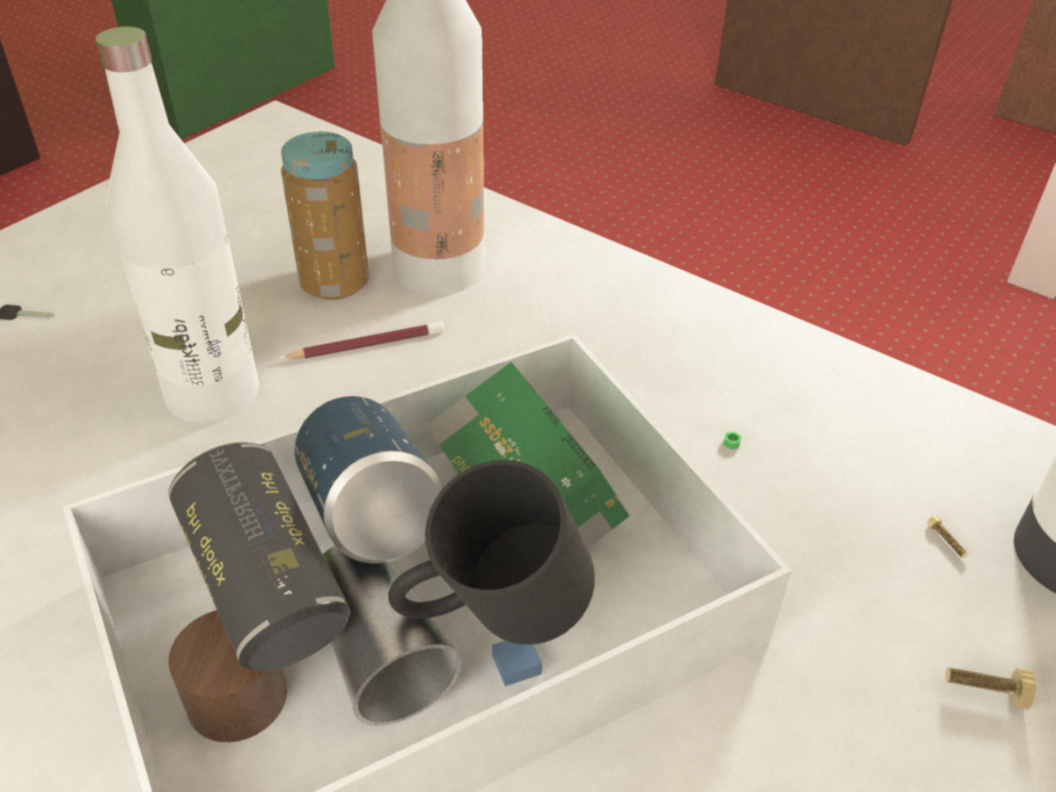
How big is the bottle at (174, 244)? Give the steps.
Real span ≈ 30.4 cm
Opposite edges: (110, 29), (227, 418)
Span in pixels = √((227 - 110)² + (418 - 29)²) = 406 px
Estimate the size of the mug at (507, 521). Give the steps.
Real span ≈ 9.4 cm
Opposite edges: (483, 623), (522, 463)
Span in pixels = √((522 - 483)² + (623 - 463)²) = 165 px
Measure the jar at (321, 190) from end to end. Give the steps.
Real span ≈ 14.8 cm
Opposite edges: (313, 132), (337, 298)
Span in pixels = √((337 - 313)² + (298 - 132)²) = 168 px
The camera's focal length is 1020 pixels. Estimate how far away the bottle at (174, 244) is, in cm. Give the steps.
Distance = focal length × real span / span in pixels = 1020 × 30.4 / 406 = 76.4 cm
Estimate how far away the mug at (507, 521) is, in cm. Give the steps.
Distance = focal length × real span / span in pixels = 1020 × 9.4 / 165 = 58.1 cm
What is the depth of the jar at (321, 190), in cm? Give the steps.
Distance = focal length × real span / span in pixels = 1020 × 14.8 / 168 = 89.9 cm
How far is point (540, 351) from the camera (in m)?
0.775
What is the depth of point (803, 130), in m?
2.538
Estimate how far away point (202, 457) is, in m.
0.592
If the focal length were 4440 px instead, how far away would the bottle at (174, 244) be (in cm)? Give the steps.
Distance = focal length × real span / span in pixels = 4440 × 30.4 / 406 = 332.5 cm
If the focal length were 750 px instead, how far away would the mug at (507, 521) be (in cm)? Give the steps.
Distance = focal length × real span / span in pixels = 750 × 9.4 / 165 = 42.7 cm
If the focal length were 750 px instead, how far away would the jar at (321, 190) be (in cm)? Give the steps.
Distance = focal length × real span / span in pixels = 750 × 14.8 / 168 = 66.1 cm
